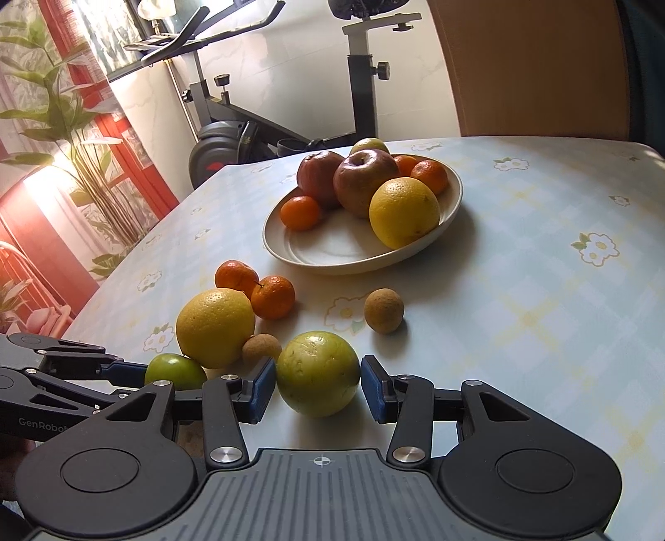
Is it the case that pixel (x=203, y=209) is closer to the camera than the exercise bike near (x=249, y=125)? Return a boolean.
True
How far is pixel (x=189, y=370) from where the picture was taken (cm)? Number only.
18.5
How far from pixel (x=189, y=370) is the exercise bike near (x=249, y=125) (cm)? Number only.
92.9
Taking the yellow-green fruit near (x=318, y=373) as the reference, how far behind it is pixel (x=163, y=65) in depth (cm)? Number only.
88.7
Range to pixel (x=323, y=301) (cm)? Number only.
24.2
